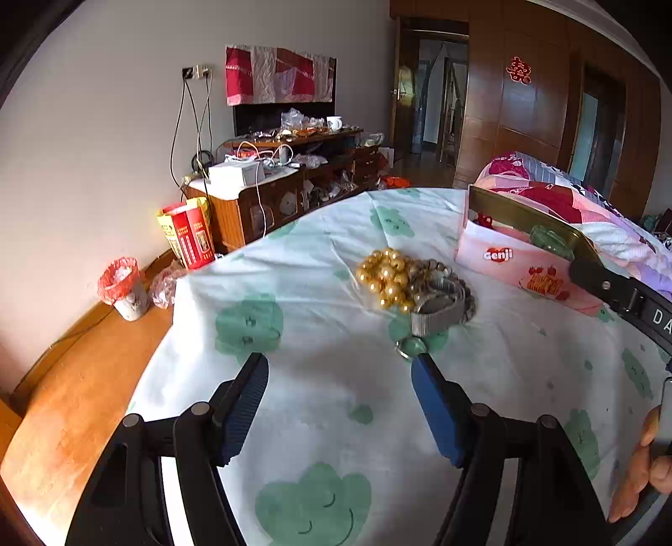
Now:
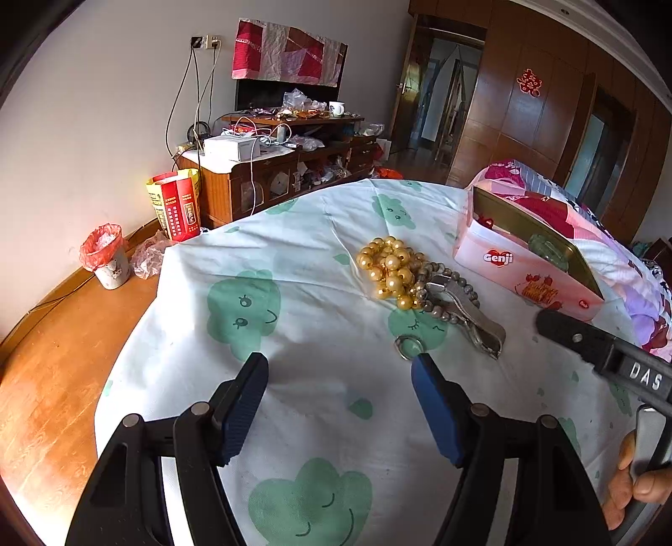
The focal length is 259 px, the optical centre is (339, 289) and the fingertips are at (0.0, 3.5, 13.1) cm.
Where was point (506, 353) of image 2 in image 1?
[511, 349]
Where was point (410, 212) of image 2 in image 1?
[409, 220]
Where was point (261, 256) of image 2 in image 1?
[264, 280]
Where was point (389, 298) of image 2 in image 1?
[390, 307]
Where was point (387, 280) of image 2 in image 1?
[386, 290]
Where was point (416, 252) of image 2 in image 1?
[414, 260]
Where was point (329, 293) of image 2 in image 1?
[330, 309]
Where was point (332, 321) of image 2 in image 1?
[332, 335]
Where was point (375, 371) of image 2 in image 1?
[375, 377]
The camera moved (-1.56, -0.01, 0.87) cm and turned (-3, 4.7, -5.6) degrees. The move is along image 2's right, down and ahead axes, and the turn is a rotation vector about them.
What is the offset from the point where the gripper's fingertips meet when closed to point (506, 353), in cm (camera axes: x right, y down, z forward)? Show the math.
Match in image 1: (511, 349)
Lens distortion: large, but it has little effect on this depth
With the camera's turn undone = (511, 349) rotated by (3, -4.7, 5.6) degrees = (475, 347)
Disparity in x = 475 - 506 = -31 px
Pixels from centre = 475 - 339 = 136 px
Depth = (focal length * move right - pixels from centre * move ahead) / disparity = (259 * (-1.56) - 136 * 0.87) / (-31) = (-404.04 - 118.32) / (-31) = -522.36 / (-31) = 16.9 cm
Right of the camera: about 13.2 cm
Down from the camera: about 5.1 cm
From the fingertips = (right, down, depth) - fingertips = (13.2, 5.1, 16.9) - (0.0, 3.5, 13.1) = (13.2, 1.6, 3.8) cm
Between the fingers? no
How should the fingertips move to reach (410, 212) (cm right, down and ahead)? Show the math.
Match in image 1: (409, 220)
Lens distortion: small
With the camera's turn undone = (409, 220) rotated by (3, -4.7, 5.6) degrees = (394, 213)
Disparity in x = 394 - 410 = -16 px
Pixels from centre = 394 - 339 = 55 px
Depth = (focal length * move right - pixels from centre * move ahead) / disparity = (259 * (-1.56) - 55 * 0.87) / (-16) = (-404.04 - 47.85) / (-16) = -451.89 / (-16) = 28.2 cm
Right of the camera: about 8.3 cm
Down from the camera: about -8.9 cm
From the fingertips = (right, down, depth) - fingertips = (8.3, -8.9, 28.2) - (0.0, 3.5, 13.1) = (8.3, -12.4, 15.1) cm
Between the fingers? no
